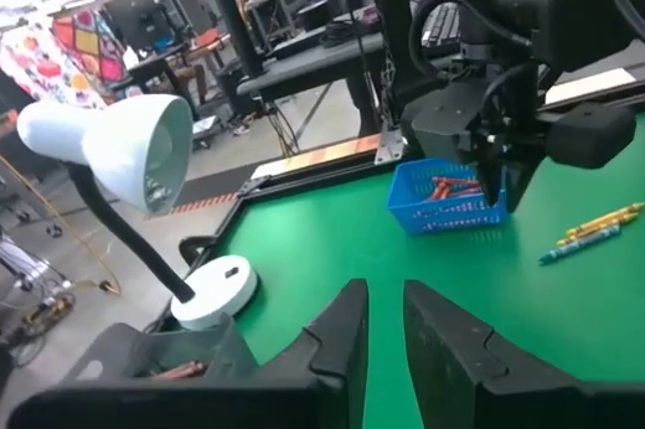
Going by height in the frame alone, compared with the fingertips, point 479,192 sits higher.
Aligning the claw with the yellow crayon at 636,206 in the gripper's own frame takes 11.9 inches right and 2.8 inches down.
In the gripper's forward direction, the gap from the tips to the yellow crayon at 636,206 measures 12.7 inches.
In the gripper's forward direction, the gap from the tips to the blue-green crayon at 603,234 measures 11.7 inches.
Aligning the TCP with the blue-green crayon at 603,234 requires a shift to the right.
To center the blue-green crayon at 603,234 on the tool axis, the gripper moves 10.1 inches right and 3.8 inches down.
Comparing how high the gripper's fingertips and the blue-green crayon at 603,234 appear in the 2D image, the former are lower.
